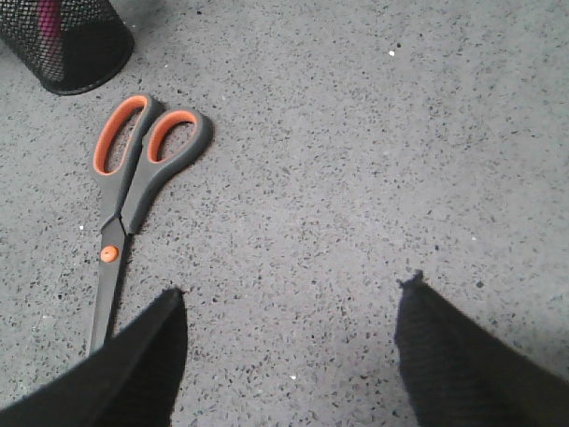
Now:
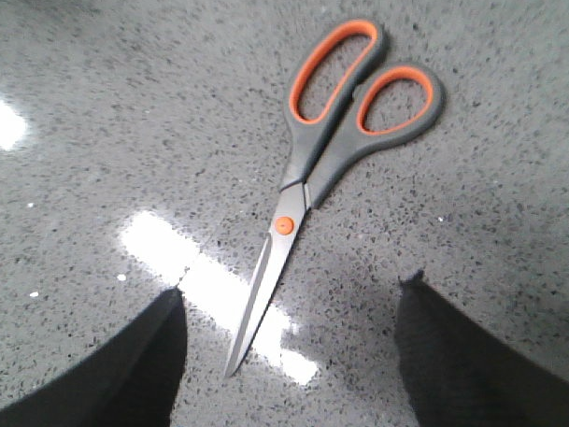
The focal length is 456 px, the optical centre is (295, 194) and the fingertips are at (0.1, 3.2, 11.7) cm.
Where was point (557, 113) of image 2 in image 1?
[288, 106]
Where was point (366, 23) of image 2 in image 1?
[138, 96]
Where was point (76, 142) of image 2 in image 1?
out of view
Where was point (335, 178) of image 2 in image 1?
[145, 204]
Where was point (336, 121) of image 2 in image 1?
[134, 164]
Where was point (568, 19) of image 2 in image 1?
[276, 52]
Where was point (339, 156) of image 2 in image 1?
[141, 186]
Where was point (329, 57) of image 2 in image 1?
[122, 130]
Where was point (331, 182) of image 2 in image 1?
[141, 207]
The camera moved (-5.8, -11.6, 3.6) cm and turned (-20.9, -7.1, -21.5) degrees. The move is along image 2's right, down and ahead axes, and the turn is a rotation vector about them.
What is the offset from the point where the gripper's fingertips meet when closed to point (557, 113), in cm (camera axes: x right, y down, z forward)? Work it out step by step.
Same point in image 1: (288, 106)
Lens distortion: small
Corrected for the turn = (288, 106) rotated by (20.9, 7.1, 21.5) degrees = (420, -71)
Disparity in y = -71 − 113 = -184 px
Pixels from centre = -71 − 194 = -265 px
Depth = (focal length × move down − pixels from centre × move ahead) / disparity = (456 × (-11.6) − (-265) × 3.6) / (-184) = (-5289.6 − (-954)) / (-184) = -4335.6 / (-184) = 23.6 cm
Right of the camera ≈ 13.4 cm
Down from the camera ≈ -4.1 cm
From the fingertips = (right, down, depth) − fingertips = (13.4, -4.1, 23.6) − (0.1, 3.2, 11.7) = (13.3, -7.3, 11.9) cm
Between the fingers? no
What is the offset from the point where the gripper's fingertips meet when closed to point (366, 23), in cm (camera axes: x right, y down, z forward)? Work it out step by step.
Same point in image 1: (138, 96)
Lens distortion: small
Corrected for the turn = (138, 96) rotated by (20.9, 7.1, 21.5) degrees = (263, -144)
Disparity in y = -144 − 23 = -167 px
Pixels from centre = -144 − 194 = -338 px
Depth = (focal length × move down − pixels from centre × move ahead) / disparity = (456 × (-11.6) − (-338) × 3.6) / (-167) = (-5289.6 − (-1216.8)) / (-167) = -4072.8 / (-167) = 24.4 cm
Right of the camera ≈ 3.8 cm
Down from the camera ≈ -9.0 cm
From the fingertips = (right, down, depth) − fingertips = (3.8, -9.0, 24.4) − (0.1, 3.2, 11.7) = (3.7, -12.2, 12.7) cm
Between the fingers? no
